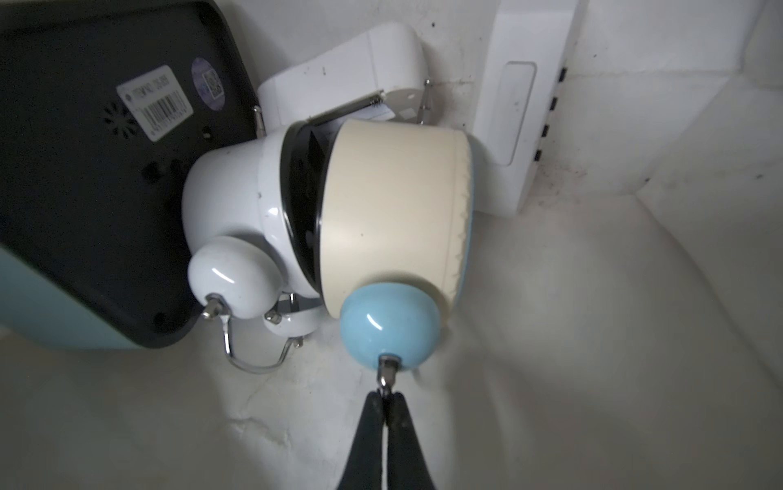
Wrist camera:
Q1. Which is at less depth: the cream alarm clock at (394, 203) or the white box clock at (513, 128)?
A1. The cream alarm clock

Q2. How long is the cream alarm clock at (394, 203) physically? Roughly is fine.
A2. About 8 cm

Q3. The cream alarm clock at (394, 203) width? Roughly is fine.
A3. About 5 cm

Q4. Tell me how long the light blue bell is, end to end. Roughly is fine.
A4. About 3 cm

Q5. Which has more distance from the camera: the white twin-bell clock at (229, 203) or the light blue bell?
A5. The white twin-bell clock

